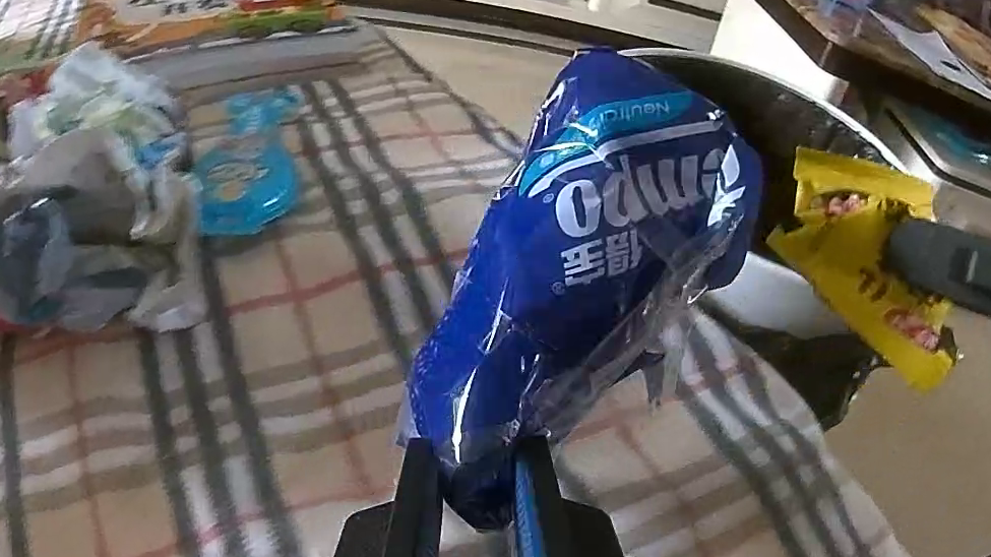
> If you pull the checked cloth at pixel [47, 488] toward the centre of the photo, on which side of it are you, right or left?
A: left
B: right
B
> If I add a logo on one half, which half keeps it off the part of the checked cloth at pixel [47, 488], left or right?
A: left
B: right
B
